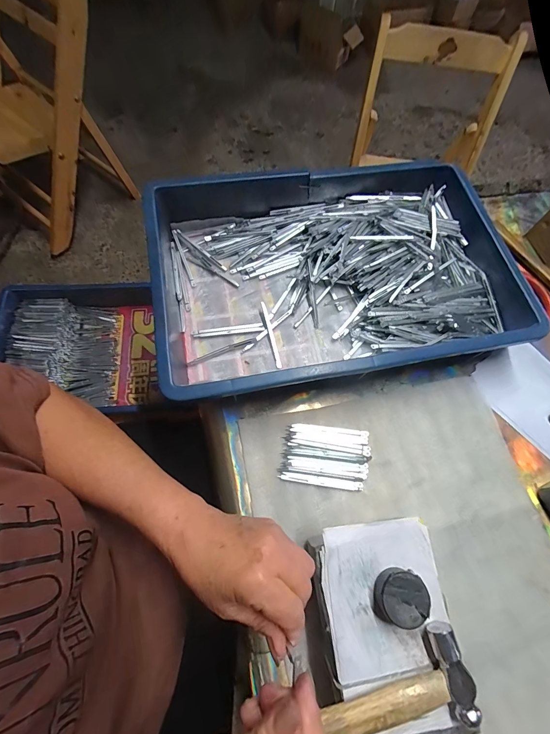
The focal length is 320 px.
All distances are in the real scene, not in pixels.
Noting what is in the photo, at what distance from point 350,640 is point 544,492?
0.274 meters

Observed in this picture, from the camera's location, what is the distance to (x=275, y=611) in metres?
0.199

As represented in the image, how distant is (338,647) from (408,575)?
0.262 feet

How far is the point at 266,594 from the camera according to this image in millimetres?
198

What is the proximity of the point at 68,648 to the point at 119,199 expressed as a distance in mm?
1277

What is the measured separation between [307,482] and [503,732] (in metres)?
0.273

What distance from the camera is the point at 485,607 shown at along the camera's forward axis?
0.307m

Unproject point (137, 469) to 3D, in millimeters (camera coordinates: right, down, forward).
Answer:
(-112, 83, 257)

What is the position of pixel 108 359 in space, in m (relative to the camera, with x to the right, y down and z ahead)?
(-0.347, -0.014, 0.670)

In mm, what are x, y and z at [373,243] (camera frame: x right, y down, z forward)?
(131, -162, 429)

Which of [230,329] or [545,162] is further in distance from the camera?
[545,162]

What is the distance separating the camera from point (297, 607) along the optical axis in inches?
8.20

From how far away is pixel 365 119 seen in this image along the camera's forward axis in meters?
0.780

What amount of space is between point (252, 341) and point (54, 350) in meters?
0.459

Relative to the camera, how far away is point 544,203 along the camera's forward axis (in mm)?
529

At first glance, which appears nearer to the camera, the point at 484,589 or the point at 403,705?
the point at 403,705

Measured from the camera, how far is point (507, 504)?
34.7 centimetres

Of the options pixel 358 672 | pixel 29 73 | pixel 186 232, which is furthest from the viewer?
pixel 29 73

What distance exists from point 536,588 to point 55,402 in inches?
19.51

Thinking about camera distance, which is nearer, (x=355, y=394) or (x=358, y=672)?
(x=358, y=672)

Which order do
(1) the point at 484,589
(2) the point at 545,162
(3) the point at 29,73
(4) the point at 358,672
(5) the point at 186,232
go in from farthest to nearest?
(2) the point at 545,162 > (3) the point at 29,73 > (5) the point at 186,232 > (1) the point at 484,589 > (4) the point at 358,672

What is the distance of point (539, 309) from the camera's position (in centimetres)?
36.3

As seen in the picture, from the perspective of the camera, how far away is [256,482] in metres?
0.346
